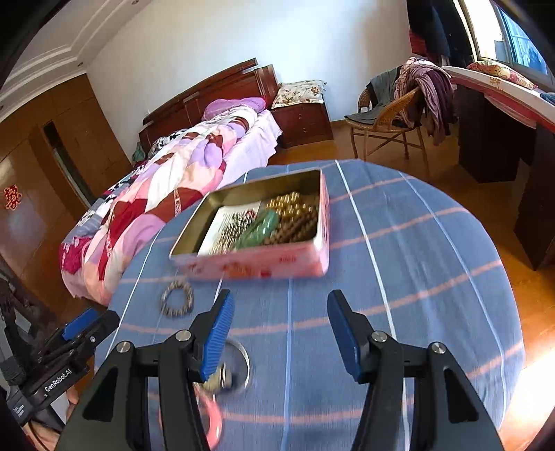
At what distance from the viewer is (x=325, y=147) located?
1.825 meters

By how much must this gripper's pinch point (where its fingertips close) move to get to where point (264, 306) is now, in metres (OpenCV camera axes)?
(-0.017, 0.034, 0.084)

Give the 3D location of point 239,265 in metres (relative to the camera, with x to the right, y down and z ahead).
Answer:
(-0.044, 0.029, 0.230)

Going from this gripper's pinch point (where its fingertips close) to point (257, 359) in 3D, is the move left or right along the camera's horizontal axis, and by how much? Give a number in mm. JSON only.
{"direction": "left", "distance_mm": 22}

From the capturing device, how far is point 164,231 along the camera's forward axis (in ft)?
1.260

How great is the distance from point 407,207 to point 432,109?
2.843ft

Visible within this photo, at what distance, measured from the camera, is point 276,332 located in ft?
0.618

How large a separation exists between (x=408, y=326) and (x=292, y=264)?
12.6 cm

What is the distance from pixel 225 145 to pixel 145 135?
7.070 ft

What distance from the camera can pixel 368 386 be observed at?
12.3 centimetres

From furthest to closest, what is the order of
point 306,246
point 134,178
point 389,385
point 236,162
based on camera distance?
point 134,178 → point 236,162 → point 306,246 → point 389,385

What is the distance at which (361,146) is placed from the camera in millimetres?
1492

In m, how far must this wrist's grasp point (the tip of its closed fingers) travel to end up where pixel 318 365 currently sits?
0.079

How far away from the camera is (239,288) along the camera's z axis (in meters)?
0.241

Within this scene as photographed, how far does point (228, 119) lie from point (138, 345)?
1608 millimetres

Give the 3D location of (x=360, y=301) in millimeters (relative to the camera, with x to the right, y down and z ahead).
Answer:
(74, 58, 182)

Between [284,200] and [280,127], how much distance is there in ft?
6.361

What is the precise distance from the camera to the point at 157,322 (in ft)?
0.785

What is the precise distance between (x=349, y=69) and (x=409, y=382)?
248.8cm

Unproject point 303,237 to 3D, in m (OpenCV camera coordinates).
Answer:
(0.026, -0.002, 0.240)

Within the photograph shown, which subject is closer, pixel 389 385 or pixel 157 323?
pixel 389 385

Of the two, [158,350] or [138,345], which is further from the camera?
[138,345]

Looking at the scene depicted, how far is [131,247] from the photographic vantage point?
57.4 cm

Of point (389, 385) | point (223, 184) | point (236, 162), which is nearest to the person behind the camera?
point (389, 385)

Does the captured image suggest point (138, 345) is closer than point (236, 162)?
Yes

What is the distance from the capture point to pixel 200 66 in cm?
176.3

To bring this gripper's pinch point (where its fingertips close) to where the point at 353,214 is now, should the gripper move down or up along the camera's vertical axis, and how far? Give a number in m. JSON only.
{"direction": "up", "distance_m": 0.068}
